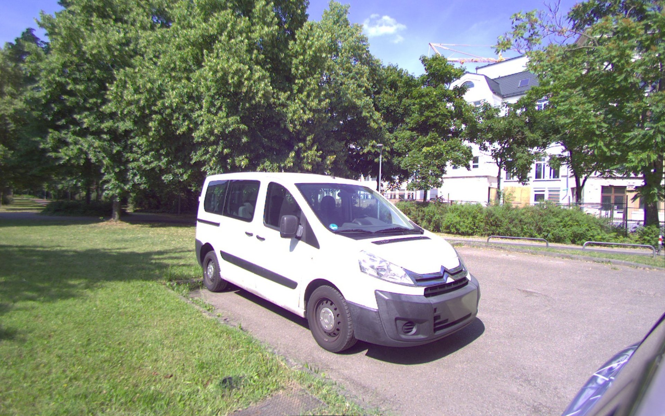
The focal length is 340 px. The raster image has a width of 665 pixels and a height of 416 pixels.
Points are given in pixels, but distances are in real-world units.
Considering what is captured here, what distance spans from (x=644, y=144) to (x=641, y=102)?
156cm

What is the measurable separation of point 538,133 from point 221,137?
14806mm

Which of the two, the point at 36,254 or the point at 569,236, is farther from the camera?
the point at 569,236

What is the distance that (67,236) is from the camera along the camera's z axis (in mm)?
11441

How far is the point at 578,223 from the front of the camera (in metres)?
15.5

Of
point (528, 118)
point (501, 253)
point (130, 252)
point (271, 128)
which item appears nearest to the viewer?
point (130, 252)

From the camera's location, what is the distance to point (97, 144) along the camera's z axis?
14389mm

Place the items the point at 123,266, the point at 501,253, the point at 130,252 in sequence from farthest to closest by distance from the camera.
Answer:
the point at 501,253
the point at 130,252
the point at 123,266

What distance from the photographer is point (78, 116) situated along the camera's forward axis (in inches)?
571

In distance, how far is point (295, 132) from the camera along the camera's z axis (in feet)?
43.3

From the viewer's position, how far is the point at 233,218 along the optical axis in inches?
205

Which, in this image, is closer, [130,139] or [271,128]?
[271,128]

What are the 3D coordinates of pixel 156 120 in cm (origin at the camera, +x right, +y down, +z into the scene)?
(-602, -281, 1205)

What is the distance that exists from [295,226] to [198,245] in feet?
9.98

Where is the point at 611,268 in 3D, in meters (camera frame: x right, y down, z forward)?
(7.00, 1.53, 8.48)

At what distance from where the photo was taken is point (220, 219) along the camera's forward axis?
5489 mm

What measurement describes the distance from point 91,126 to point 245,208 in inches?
514

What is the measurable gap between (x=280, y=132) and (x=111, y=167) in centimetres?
809

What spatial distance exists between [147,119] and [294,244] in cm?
1083

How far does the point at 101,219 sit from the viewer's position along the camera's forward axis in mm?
20054

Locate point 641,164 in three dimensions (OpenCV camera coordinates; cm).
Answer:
(1194, -143, 1308)

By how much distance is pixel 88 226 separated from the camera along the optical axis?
15.6 metres

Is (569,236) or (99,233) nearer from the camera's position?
(99,233)
